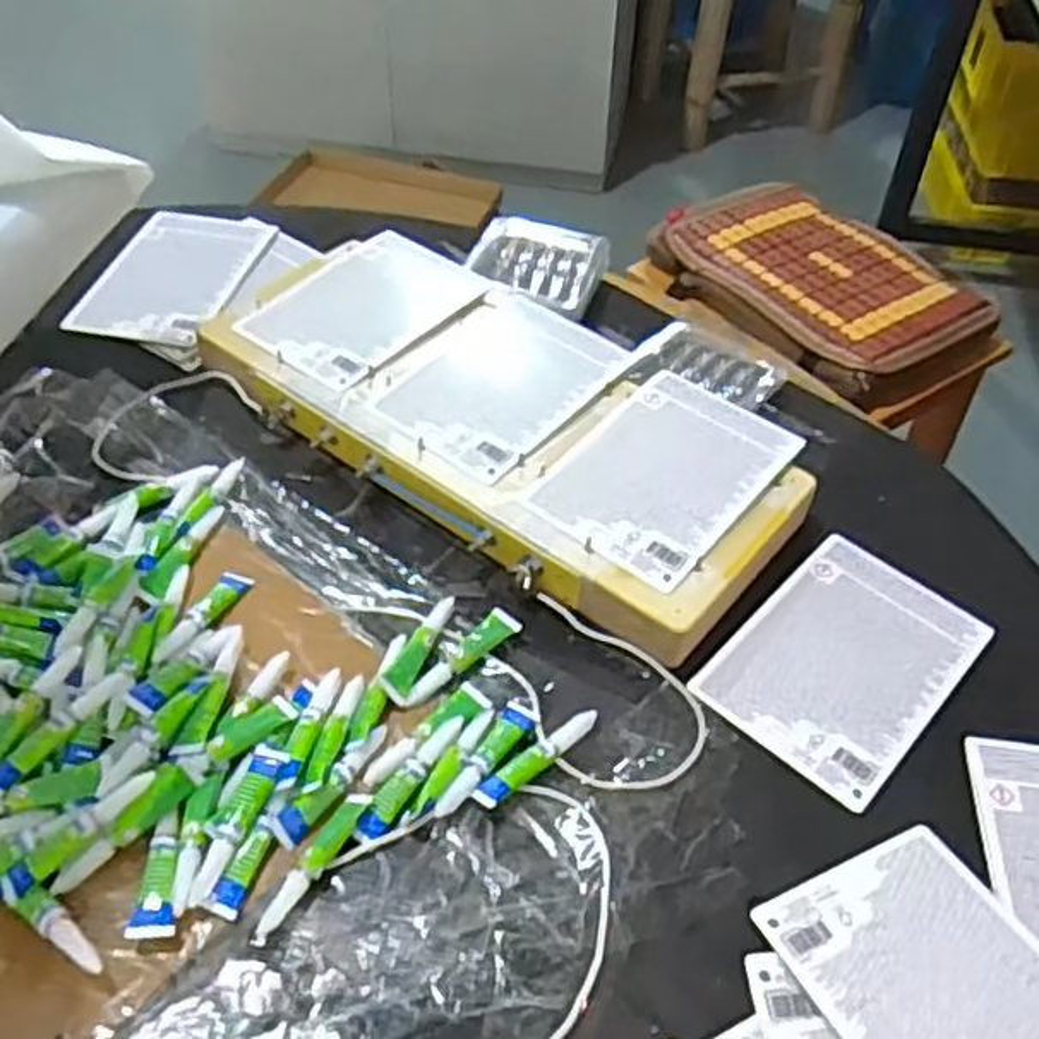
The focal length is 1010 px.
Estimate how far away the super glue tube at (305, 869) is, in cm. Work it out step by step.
Edge pixels: (365, 793), (252, 943)
Real size ≈ 9.5 cm
Size in pixels = √((365 - 252)² + (943 - 793)²) = 188 px
Depth = focal length × real size / size in pixels = 1010 × 9.5 / 188 = 51.0 cm
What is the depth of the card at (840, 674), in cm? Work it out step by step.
Edge pixels: (909, 576), (775, 757)
Real size ≈ 13.6 cm
Size in pixels = √((909 - 775)² + (757 - 576)²) = 225 px
Depth = focal length × real size / size in pixels = 1010 × 13.6 / 225 = 61.0 cm
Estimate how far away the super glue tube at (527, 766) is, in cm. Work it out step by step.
Edge pixels: (477, 804), (595, 710)
Real size ≈ 8.1 cm
Size in pixels = √((595 - 477)² + (804 - 710)²) = 151 px
Depth = focal length × real size / size in pixels = 1010 × 8.1 / 151 = 54.2 cm
